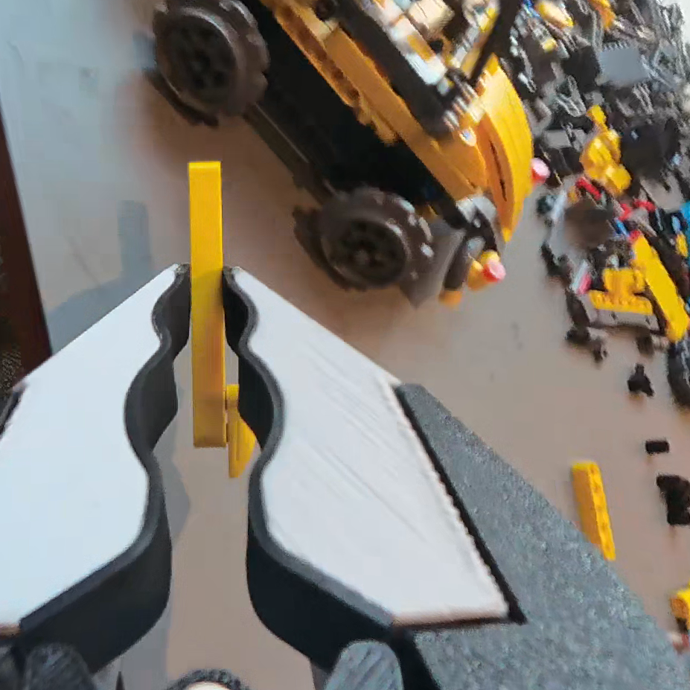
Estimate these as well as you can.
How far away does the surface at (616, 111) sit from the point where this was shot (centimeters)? 39.0 cm
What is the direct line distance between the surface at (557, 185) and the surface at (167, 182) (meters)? 0.226 m
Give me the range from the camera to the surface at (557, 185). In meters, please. 0.341 m
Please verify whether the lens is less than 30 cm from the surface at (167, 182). yep
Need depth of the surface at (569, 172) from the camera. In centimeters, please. 34.1 cm
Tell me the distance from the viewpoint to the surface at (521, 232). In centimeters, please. 31.4 cm
